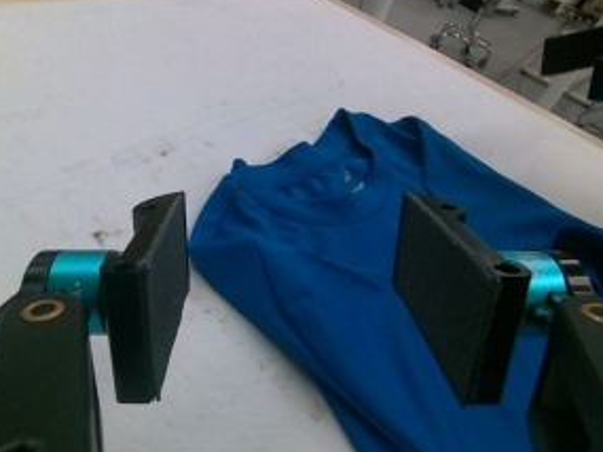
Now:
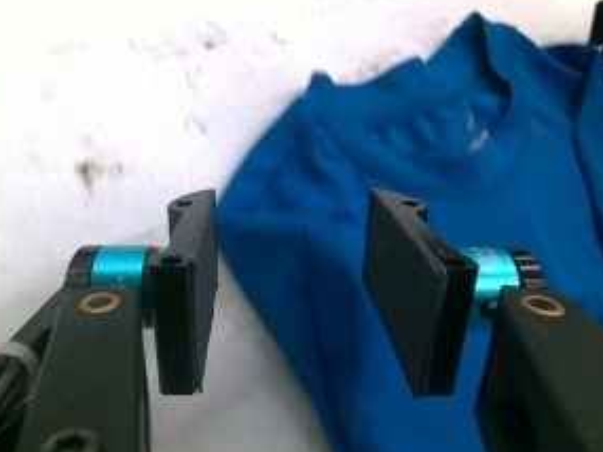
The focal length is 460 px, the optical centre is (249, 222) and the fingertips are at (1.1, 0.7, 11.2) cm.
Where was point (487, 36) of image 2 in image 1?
[352, 122]
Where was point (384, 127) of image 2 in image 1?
[288, 188]
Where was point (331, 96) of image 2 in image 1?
[247, 171]
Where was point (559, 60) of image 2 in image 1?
[401, 130]
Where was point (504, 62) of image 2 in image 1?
[366, 136]
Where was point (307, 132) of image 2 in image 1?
[235, 194]
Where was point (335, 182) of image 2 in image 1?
[257, 223]
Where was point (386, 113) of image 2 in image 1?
[288, 178]
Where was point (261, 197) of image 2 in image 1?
[214, 236]
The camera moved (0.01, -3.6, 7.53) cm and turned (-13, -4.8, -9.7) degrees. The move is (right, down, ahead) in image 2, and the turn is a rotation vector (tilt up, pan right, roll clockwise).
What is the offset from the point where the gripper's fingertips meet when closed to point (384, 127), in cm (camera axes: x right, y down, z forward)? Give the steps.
In image 1: (288, 188)
Lens distortion: small
Corrected for the turn = (288, 188) rotated by (13, 4.8, 9.7) degrees = (344, 90)
Disparity in x = 344 − 384 = -40 px
Pixels from centre = 344 − 249 = 95 px
Depth = (focal length × move right − pixels from centre × move ahead) / disparity = (460 × 0.01 − 95 × 7.53) / (-40) = (4.6 − 715.35) / (-40) = -710.75 / (-40) = 17.8 cm
Right of the camera = (x − centre x) × depth / focal length = (384 − 249) × 17.8 / 460 = 5.2 cm
Down from the camera = (y − centre y) × depth / focal length = (127 − 222) × 17.8 / 460 = -3.7 cm
Offset = (right, down, depth) − fingertips = (5.2, -3.7, 17.8) − (1.1, 0.7, 11.2) = (4.1, -4.4, 6.6) cm
Between the fingers? no
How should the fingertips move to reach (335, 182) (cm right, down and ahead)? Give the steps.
In image 1: (257, 223)
Lens distortion: small
Corrected for the turn = (257, 223) rotated by (13, 4.8, 9.7) degrees = (305, 122)
Disparity in y = 122 − 182 = -60 px
Pixels from centre = 122 − 222 = -100 px
Depth = (focal length × move down − pixels from centre × move ahead) / disparity = (460 × (-3.6) − (-100) × 7.53) / (-60) = (-1656 − (-753)) / (-60) = -903 / (-60) = 15.1 cm
Right of the camera = (x − centre x) × depth / focal length = (335 − 249) × 15.1 / 460 = 2.8 cm
Down from the camera = (y − centre y) × depth / focal length = (182 − 222) × 15.1 / 460 = -1.3 cm
Offset = (right, down, depth) − fingertips = (2.8, -1.3, 15.1) − (1.1, 0.7, 11.2) = (1.7, -2.0, 3.9) cm
Between the fingers? no
